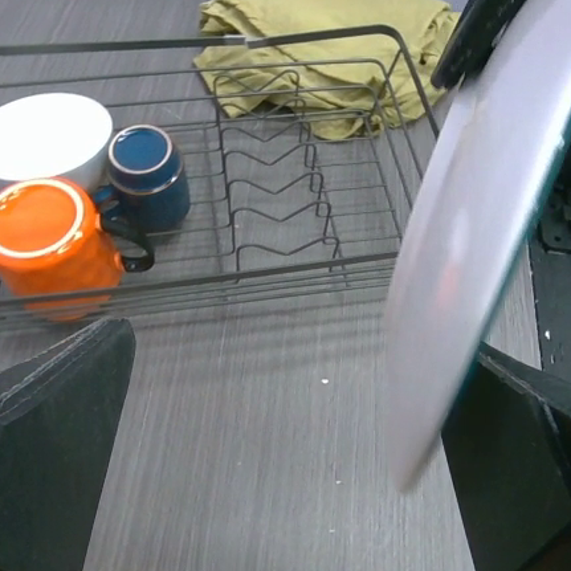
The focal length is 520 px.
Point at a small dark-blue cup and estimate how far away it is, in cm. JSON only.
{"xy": [146, 167], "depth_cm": 40.7}
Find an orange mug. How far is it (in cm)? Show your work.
Position in the image: (43, 233)
Endpoints: (58, 178), (70, 290)
Size in the image = √((70 - 58)² + (290 - 178)²) = 113 px
Physical size ≈ 8.4 cm
Distance from the camera = focal length × physical size / size in the image = 520 × 8.4 / 113 = 38.7 cm
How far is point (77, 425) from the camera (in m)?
0.108
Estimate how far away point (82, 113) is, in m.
0.454
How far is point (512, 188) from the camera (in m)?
0.085
